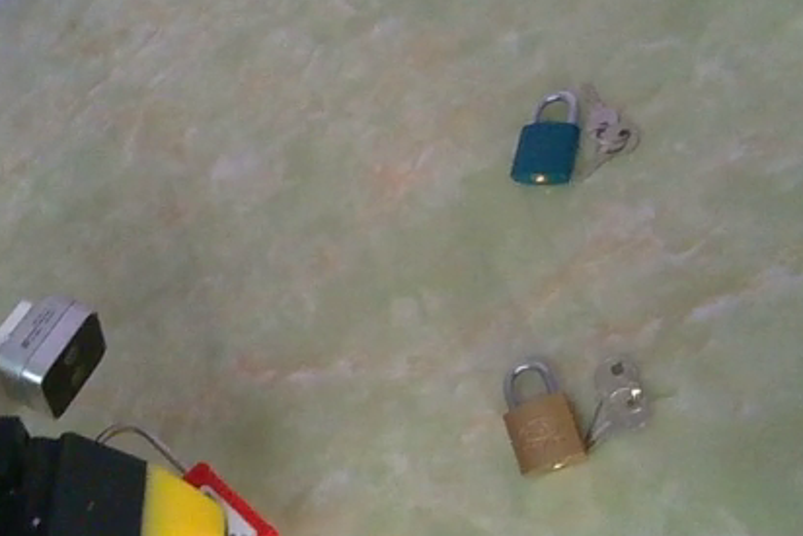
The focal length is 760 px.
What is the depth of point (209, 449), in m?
0.371
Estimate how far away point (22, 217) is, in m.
0.550
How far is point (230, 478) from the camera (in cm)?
35.7
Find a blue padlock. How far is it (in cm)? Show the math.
Pixel: (546, 153)
Endpoints: (522, 132), (577, 145)
Span in pixels = √((577 - 522)² + (145 - 132)²) = 57 px
Real span ≈ 2.4 cm
Distance from the camera = focal length × real span / span in pixels = 760 × 2.4 / 57 = 32.0 cm
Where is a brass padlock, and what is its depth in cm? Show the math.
Pixel: (546, 441)
Endpoints: (508, 426), (570, 405)
Span in pixels = √((570 - 508)² + (426 - 405)²) = 65 px
Real span ≈ 2.4 cm
Distance from the camera = focal length × real span / span in pixels = 760 × 2.4 / 65 = 28.1 cm
